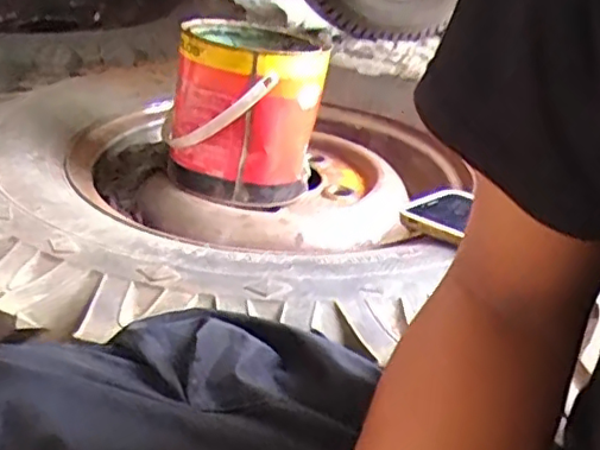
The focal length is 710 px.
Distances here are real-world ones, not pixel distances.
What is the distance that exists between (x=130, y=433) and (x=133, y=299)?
138 millimetres

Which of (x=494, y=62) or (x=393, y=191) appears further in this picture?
(x=393, y=191)

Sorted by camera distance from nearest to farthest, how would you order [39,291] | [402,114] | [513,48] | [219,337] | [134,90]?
[513,48] < [219,337] < [39,291] < [134,90] < [402,114]

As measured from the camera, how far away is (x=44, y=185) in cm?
63.3

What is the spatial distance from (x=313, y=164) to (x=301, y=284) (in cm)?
33.6

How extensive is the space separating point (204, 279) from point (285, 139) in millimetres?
214

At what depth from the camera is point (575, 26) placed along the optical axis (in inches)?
13.39

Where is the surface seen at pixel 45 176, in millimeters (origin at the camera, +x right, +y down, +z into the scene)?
(-236, -45, 656)

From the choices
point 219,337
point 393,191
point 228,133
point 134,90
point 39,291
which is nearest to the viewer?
point 219,337

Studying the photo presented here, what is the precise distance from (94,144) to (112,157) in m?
0.025

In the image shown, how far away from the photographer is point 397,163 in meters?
0.917

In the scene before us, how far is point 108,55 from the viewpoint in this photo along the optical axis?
3.101 ft

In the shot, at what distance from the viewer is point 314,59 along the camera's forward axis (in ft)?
2.169

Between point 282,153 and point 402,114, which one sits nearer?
point 282,153

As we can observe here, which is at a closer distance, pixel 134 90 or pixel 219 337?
pixel 219 337

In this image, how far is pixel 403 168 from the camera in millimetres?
921

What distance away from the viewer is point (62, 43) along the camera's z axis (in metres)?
0.989

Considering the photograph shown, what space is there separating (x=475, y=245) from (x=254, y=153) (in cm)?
34.0

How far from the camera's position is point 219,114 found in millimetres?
653

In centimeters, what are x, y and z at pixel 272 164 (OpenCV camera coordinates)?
(-2.6, -5.8, 68.3)

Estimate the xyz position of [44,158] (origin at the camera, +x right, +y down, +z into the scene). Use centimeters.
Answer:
(-25.3, -6.6, 70.0)

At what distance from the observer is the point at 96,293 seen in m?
0.499

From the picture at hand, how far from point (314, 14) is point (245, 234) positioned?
65.60 inches
